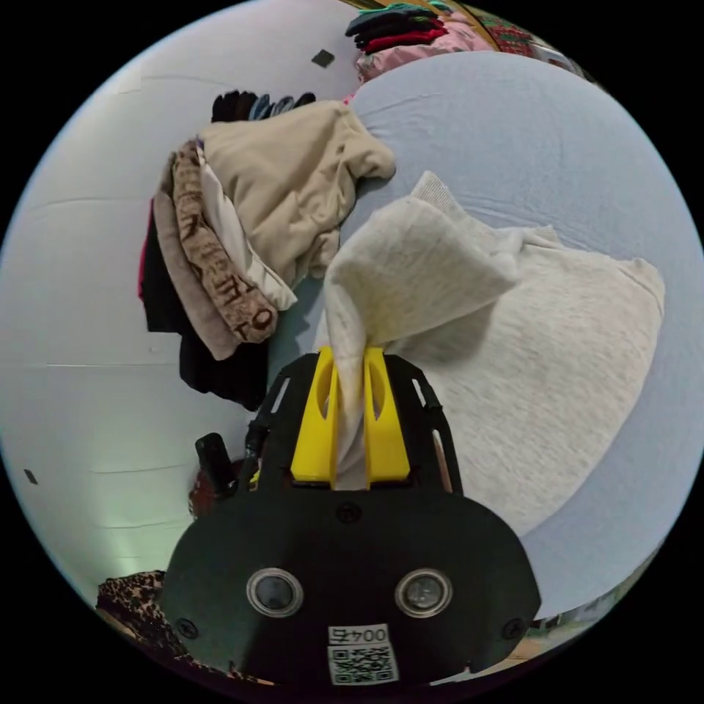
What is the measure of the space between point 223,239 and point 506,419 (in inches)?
16.44

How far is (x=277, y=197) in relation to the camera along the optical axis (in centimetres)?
24.8

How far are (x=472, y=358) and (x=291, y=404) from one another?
0.16m

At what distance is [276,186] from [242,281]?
16.2 centimetres

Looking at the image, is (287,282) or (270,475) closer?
(270,475)

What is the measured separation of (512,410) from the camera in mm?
135

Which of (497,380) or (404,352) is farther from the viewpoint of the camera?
(404,352)

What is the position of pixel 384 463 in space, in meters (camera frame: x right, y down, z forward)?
(0.011, 0.035, 0.063)

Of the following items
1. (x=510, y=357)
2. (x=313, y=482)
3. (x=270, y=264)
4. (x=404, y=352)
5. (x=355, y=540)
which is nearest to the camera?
(x=355, y=540)

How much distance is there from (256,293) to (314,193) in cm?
19.7

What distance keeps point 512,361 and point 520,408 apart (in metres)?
0.04

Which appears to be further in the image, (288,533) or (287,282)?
(287,282)

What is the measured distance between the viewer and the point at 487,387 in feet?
0.49

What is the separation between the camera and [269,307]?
0.29m

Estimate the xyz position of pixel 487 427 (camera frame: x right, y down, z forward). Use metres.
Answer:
(0.117, 0.058, 0.147)

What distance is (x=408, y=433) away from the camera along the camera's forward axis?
7.2 centimetres

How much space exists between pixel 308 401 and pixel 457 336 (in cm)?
15.0

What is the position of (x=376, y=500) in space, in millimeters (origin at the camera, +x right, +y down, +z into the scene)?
(7, 38, 47)

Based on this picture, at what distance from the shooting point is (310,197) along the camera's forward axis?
0.27 metres

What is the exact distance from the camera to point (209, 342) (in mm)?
280

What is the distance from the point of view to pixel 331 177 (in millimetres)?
268

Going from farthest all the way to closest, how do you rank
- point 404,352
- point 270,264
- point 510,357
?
1. point 270,264
2. point 404,352
3. point 510,357

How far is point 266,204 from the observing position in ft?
0.79
